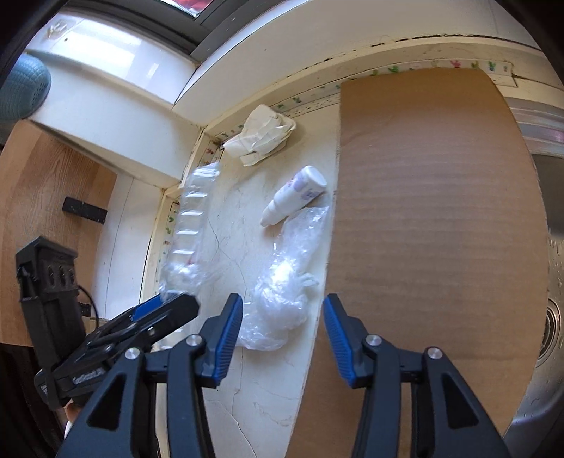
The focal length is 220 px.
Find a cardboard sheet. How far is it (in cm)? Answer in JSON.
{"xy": [439, 256], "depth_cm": 10.4}
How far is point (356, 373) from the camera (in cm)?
6.4
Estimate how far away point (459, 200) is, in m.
0.101
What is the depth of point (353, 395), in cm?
11.2
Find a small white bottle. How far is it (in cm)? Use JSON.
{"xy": [308, 183], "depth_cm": 16.4}
